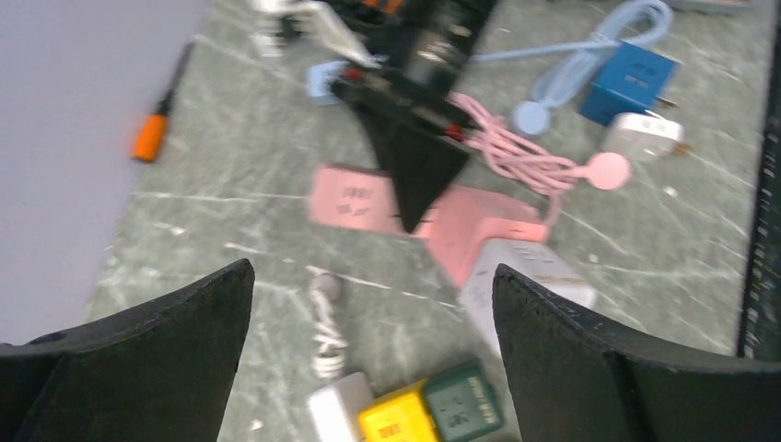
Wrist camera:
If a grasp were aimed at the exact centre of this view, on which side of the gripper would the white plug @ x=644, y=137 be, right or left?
Right.
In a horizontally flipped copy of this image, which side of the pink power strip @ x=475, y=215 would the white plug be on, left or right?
Left.
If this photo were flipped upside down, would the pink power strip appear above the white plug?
Yes.
